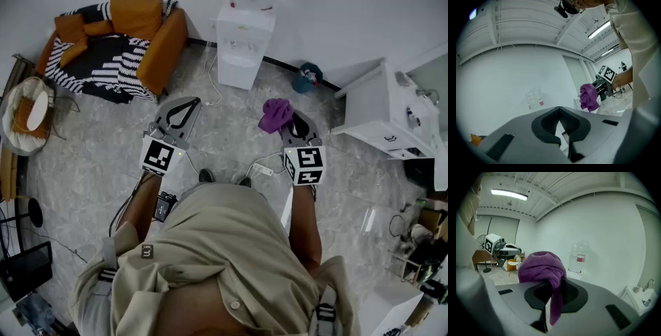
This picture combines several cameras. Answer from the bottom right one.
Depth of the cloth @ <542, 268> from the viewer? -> around 8.7 cm
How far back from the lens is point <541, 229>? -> around 222.8 cm
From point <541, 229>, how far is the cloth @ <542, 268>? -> around 262.0 cm
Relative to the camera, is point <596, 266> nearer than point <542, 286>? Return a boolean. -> false
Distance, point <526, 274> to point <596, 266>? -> around 102.0 cm
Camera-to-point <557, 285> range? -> around 9.2 cm
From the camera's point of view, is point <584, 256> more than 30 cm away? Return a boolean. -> true
